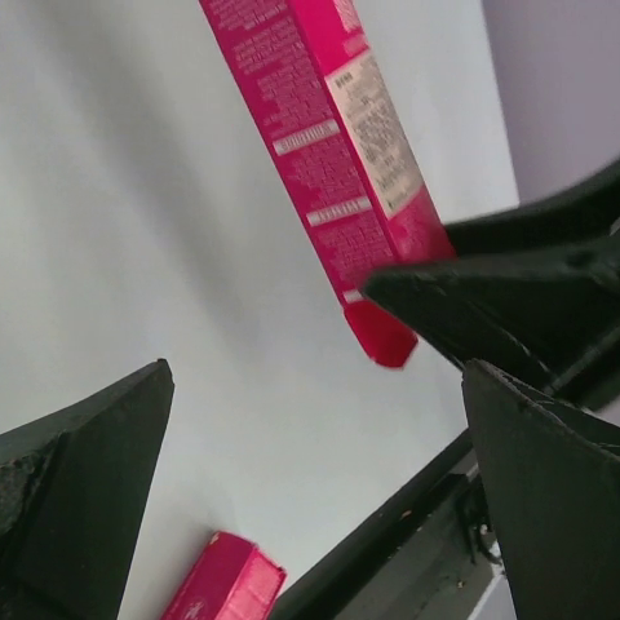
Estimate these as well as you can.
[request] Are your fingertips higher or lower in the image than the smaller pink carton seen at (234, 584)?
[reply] higher
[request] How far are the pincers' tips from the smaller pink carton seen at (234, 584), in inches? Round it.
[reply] approx 6 in
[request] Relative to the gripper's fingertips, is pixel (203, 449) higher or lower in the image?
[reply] lower
